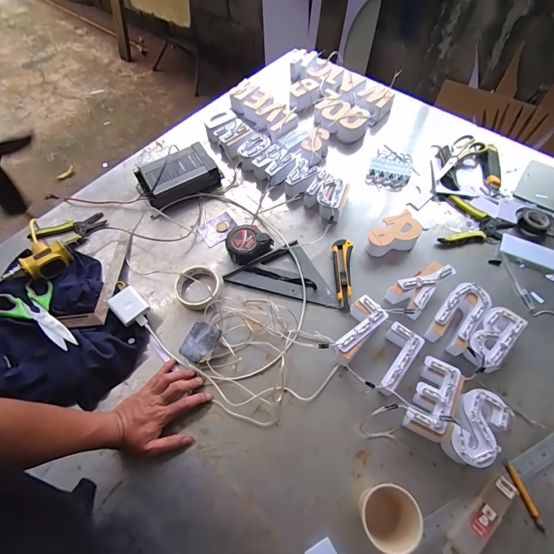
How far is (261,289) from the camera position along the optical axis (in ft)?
2.216

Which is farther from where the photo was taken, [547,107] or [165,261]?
[547,107]

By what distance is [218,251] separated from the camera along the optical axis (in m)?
0.738

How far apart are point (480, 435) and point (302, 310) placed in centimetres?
34.6

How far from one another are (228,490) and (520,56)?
1786 millimetres

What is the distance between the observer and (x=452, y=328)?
654mm

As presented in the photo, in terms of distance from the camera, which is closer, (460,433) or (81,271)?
(460,433)

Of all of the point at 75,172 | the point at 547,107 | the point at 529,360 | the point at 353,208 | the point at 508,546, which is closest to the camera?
the point at 508,546

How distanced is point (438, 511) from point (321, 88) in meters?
0.993

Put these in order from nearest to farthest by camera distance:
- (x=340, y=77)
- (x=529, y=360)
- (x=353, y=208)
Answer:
(x=529, y=360), (x=353, y=208), (x=340, y=77)

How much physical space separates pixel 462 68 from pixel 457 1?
24.3 centimetres

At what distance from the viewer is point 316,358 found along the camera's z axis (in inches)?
23.81

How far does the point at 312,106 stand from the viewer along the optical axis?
0.929 m

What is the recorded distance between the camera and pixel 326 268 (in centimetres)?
69.0

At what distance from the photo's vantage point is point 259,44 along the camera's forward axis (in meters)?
2.332

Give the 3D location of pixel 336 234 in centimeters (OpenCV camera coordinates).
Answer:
(13.2, -9.6, 74.1)

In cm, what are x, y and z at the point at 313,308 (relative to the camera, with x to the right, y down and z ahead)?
(7.2, 6.3, 65.4)

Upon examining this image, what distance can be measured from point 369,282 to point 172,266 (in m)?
0.427

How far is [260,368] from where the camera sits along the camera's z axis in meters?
0.601

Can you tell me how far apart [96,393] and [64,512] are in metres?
0.264

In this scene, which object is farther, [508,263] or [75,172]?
[75,172]

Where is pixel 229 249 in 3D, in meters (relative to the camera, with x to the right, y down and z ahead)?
(-0.100, -0.057, 0.692)

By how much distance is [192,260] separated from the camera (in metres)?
0.734
